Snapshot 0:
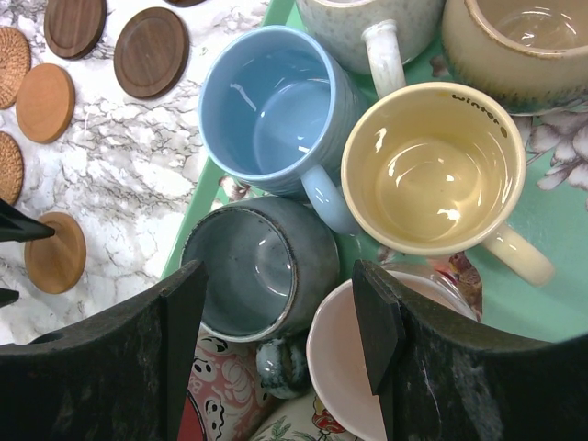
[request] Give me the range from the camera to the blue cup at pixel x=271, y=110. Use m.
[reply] I'd say 0.288m.
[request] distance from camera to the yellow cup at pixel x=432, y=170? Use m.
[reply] 0.250m.
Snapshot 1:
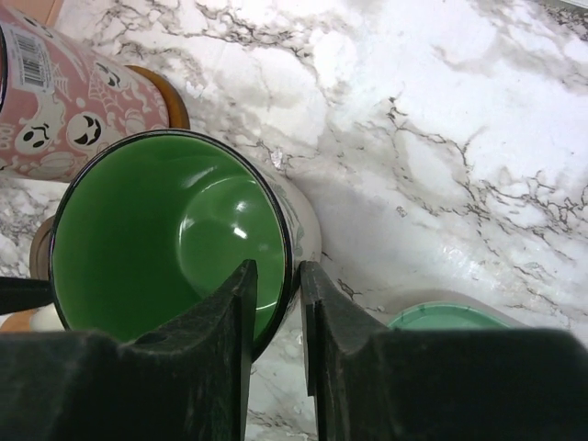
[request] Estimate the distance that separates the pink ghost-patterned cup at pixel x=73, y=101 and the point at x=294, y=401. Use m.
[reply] My estimate is 0.228m.
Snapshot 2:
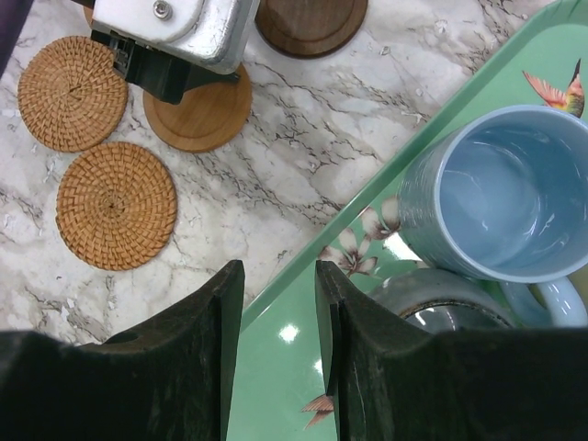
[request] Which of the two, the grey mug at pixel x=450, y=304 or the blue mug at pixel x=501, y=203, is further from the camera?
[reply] I think the blue mug.
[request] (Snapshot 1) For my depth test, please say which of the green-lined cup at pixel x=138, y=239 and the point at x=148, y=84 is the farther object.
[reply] The point at x=148, y=84, by depth.
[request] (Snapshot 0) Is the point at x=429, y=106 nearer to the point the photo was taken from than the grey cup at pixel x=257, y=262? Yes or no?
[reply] yes
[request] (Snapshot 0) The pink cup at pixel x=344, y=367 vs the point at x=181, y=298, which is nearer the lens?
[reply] The closer one is the point at x=181, y=298.
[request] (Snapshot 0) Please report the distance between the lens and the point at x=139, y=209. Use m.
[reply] Its depth is about 0.359m.
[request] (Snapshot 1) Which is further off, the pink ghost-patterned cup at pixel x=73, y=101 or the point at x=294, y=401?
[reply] The point at x=294, y=401 is the farther one.
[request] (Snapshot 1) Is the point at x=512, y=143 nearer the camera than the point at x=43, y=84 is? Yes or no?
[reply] no
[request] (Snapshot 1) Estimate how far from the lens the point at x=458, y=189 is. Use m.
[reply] It's about 0.215m away.
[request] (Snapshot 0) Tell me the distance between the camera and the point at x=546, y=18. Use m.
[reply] Its depth is about 0.223m.
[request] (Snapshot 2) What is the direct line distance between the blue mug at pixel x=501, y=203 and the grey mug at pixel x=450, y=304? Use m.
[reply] They're about 0.115m apart.
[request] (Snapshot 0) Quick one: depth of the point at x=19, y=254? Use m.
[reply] 0.423m.
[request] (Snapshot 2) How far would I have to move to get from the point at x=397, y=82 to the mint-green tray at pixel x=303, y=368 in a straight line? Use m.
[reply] Approximately 0.233m.
